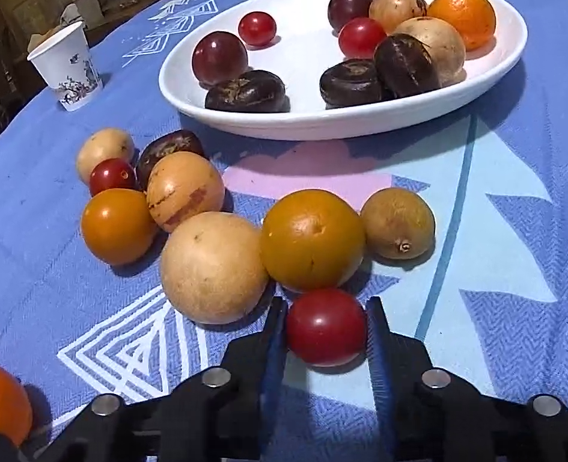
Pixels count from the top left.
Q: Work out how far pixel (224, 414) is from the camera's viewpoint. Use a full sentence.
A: Looking through the camera, pixel (224, 414) is about 2.9 in away.
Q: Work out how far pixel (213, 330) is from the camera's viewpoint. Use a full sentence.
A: Looking through the camera, pixel (213, 330) is about 5.6 in away.
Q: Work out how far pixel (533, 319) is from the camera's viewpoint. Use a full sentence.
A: Looking through the camera, pixel (533, 319) is about 4.2 in away.
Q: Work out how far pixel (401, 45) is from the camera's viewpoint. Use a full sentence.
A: Looking through the camera, pixel (401, 45) is about 5.8 in away.
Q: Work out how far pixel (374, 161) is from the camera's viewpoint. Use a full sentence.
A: Looking through the camera, pixel (374, 161) is about 6.9 in away.
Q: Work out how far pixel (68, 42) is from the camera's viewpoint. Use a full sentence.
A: Looking through the camera, pixel (68, 42) is about 11.7 in away.
